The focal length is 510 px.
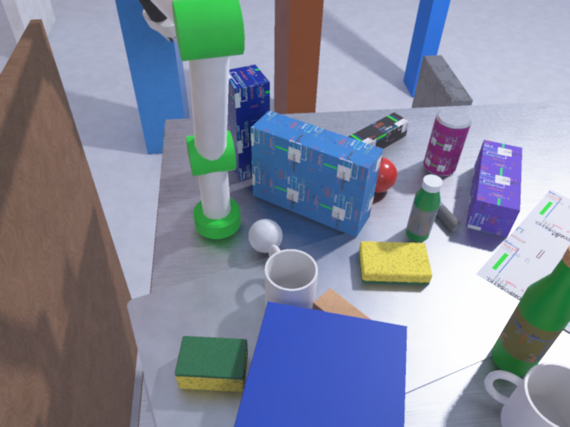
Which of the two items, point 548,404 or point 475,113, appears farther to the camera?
point 475,113

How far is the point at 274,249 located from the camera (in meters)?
0.769

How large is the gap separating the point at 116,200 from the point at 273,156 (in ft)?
4.718

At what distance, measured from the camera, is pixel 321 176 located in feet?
2.752

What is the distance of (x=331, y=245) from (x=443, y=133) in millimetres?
307

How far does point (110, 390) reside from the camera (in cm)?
127.2

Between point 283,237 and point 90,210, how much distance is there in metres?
0.558

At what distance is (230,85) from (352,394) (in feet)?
1.766

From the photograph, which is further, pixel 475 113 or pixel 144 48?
pixel 144 48

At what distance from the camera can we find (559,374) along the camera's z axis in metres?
0.637

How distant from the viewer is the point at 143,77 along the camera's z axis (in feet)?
6.809

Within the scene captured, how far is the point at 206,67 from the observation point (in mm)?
576

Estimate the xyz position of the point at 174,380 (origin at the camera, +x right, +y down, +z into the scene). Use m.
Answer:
(-0.151, 0.228, 0.692)

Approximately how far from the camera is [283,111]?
2209mm

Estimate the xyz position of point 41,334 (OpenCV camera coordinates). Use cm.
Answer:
(-41.5, 20.7, 86.4)

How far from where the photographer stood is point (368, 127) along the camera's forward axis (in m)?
1.062

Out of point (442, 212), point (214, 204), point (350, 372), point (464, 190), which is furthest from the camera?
point (464, 190)
